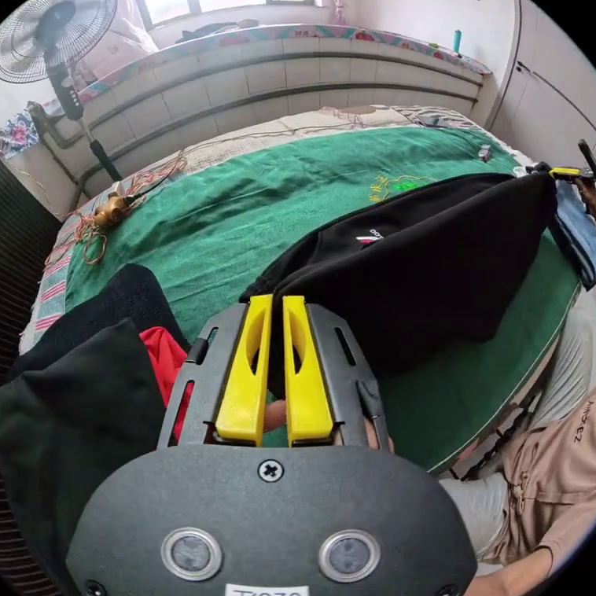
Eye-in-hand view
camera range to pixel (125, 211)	44.9 centimetres
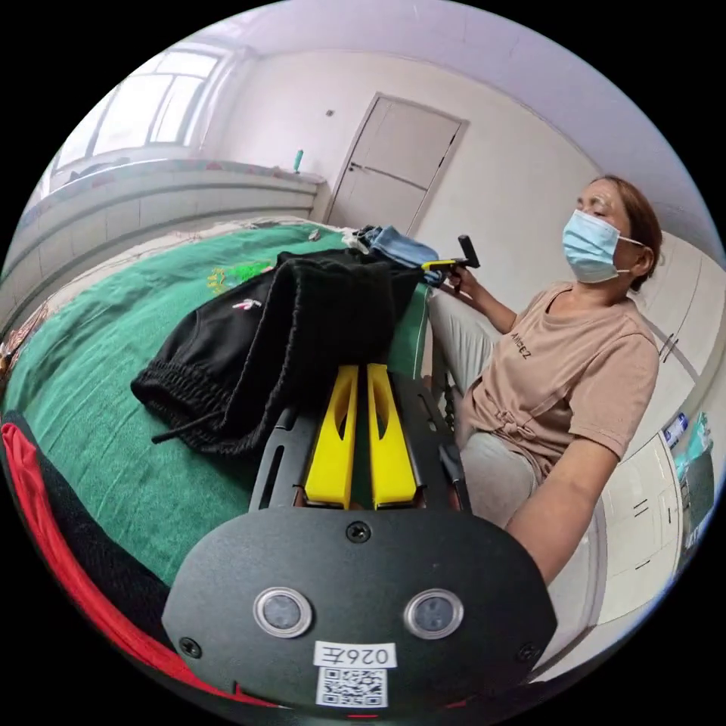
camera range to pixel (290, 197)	186.8 centimetres
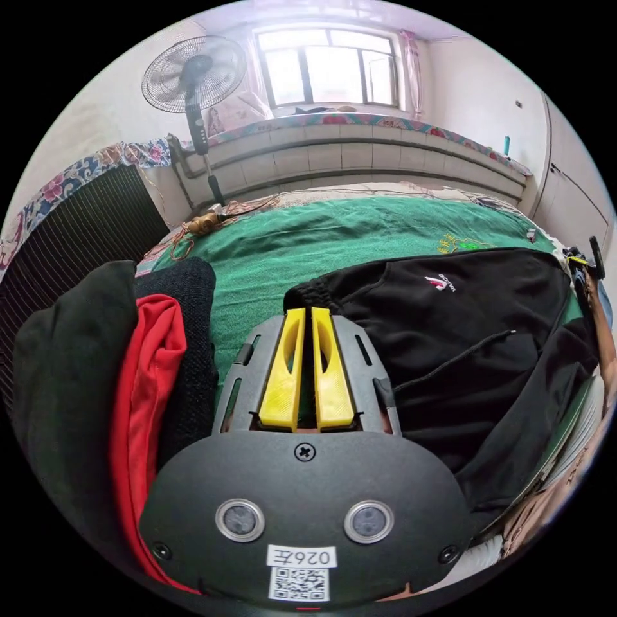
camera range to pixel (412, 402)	16.7 centimetres
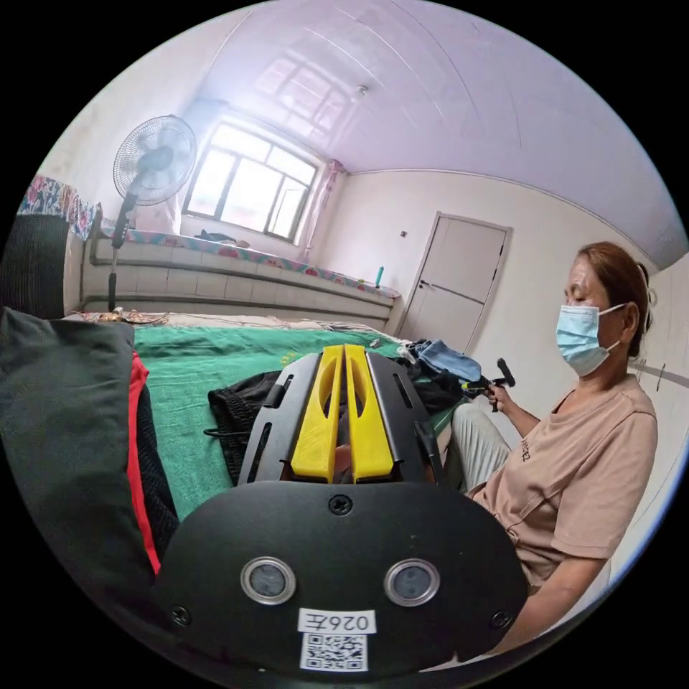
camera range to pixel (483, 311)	240.9 centimetres
